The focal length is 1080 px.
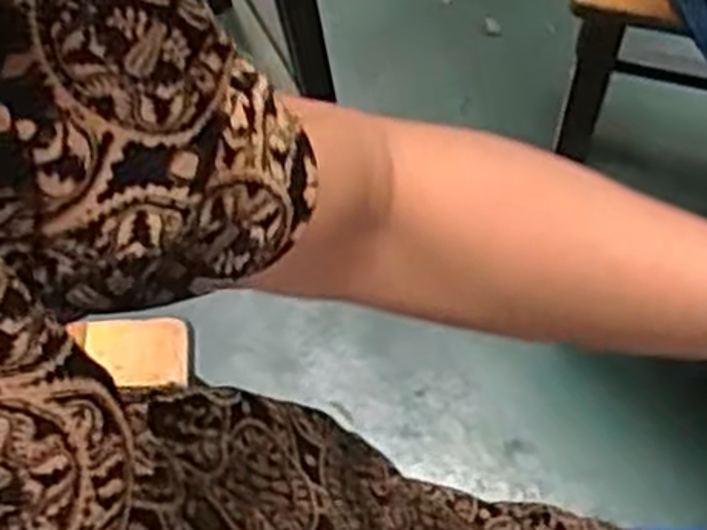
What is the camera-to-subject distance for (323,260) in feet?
1.278

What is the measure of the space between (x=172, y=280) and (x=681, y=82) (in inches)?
43.75

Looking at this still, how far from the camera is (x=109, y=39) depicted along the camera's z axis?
22.9 cm

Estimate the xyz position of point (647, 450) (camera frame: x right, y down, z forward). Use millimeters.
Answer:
(349, 220, 1250)

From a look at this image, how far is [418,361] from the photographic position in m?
1.310

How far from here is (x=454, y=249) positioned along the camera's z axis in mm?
371

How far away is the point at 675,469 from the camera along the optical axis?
123.7 cm

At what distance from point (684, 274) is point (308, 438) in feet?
0.988

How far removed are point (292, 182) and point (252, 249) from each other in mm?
23

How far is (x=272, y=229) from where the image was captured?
1.030ft

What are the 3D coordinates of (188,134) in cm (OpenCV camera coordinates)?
(-3.7, -3.0, 25.0)

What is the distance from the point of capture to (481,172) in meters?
0.375

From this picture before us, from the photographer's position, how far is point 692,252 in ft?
1.183

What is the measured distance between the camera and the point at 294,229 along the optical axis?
0.328 m

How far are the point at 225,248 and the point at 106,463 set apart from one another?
68 millimetres

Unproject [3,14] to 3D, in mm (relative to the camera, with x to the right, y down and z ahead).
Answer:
(-67, -49, 218)
